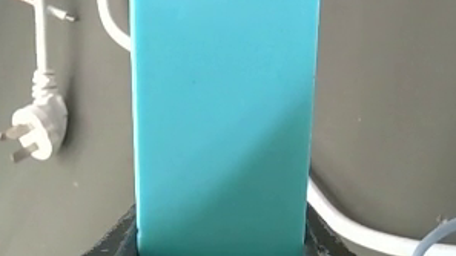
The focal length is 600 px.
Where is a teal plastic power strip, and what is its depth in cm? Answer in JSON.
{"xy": [228, 68], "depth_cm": 9.8}
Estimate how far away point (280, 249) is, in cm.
10.7
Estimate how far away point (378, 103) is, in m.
0.239
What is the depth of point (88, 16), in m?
0.403
